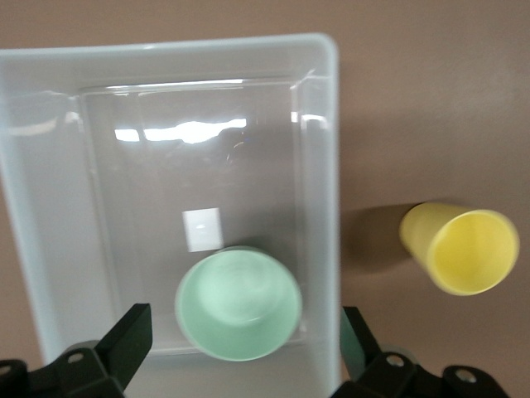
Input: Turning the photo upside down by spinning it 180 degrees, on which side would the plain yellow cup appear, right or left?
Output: left
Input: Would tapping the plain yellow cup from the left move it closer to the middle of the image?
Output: no
